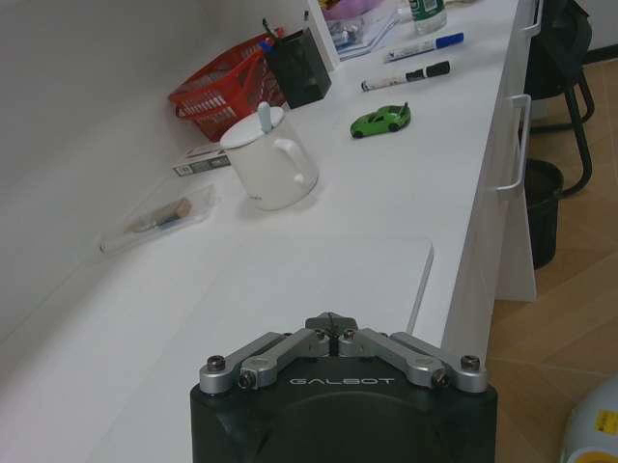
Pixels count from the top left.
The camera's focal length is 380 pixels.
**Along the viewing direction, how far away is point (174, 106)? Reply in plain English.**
The distance between the camera and point (174, 106) comes out to 750 mm.

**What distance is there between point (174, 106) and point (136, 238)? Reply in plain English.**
The real-world distance between point (174, 106) and point (136, 238) is approximately 325 mm.

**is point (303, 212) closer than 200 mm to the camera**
nope

